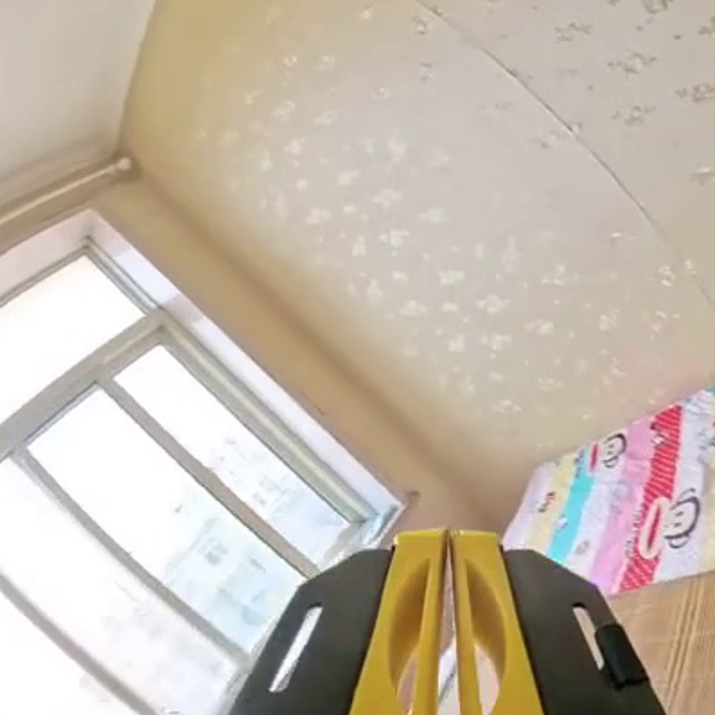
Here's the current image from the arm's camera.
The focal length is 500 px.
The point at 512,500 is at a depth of 88 in.
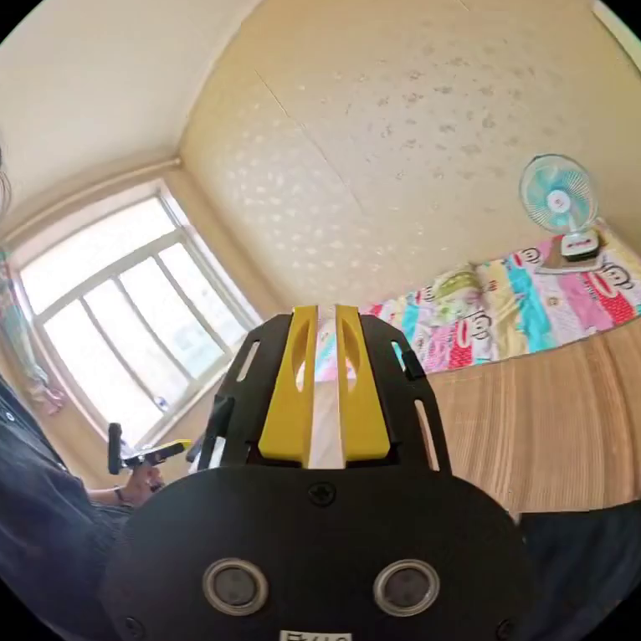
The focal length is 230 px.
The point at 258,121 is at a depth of 57 in.
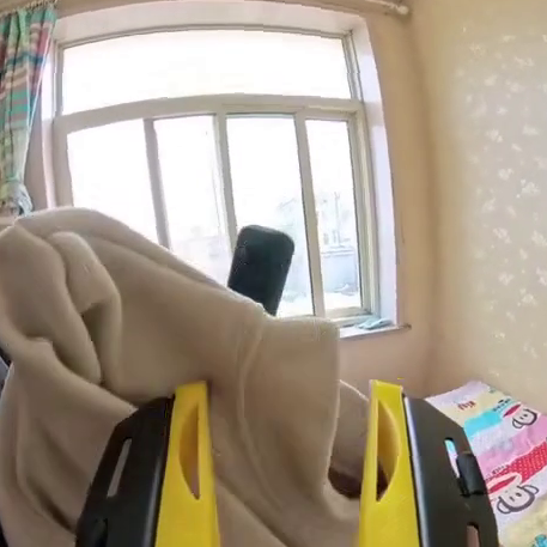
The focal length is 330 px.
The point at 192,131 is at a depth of 80 in.
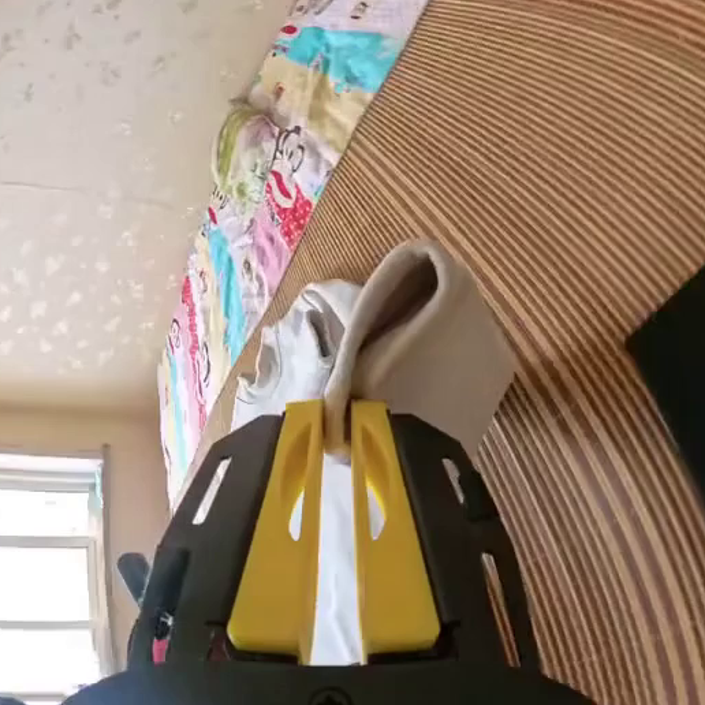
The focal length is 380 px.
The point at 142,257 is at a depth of 59 in.
